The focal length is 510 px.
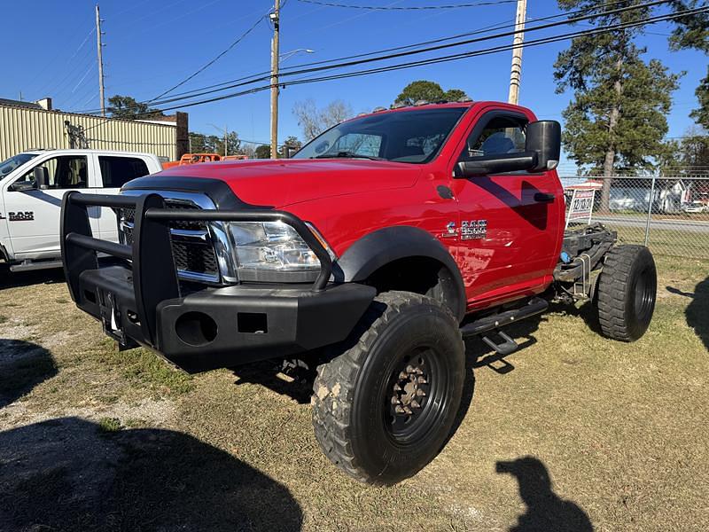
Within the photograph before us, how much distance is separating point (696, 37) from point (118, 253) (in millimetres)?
30157

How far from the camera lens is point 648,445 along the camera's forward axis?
3.21 meters

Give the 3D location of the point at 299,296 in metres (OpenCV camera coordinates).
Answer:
(-0.23, 0.13, 2.14)

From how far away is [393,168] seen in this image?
3.03 m

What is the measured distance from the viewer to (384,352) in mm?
2439

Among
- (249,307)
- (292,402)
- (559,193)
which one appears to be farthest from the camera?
(559,193)

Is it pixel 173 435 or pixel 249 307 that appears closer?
pixel 249 307

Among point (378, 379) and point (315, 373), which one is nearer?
point (378, 379)

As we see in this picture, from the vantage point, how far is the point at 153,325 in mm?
2217

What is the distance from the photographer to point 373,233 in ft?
8.55

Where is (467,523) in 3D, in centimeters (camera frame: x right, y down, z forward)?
(55, 125, 246)

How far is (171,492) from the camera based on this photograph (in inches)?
102

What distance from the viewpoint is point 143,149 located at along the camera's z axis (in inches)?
976

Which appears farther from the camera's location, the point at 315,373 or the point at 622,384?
the point at 622,384

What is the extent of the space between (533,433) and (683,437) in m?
0.97

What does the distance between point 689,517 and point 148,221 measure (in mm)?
2956

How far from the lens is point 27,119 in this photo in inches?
816

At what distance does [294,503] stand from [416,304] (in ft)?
3.85

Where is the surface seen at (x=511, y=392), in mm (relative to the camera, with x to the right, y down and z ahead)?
(1230, 987, 3977)

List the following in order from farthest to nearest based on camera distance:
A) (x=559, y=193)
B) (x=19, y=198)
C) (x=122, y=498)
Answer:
(x=19, y=198) > (x=559, y=193) > (x=122, y=498)

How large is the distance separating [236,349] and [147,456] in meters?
1.26

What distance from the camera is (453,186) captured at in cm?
320

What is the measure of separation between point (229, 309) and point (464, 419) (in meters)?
2.08
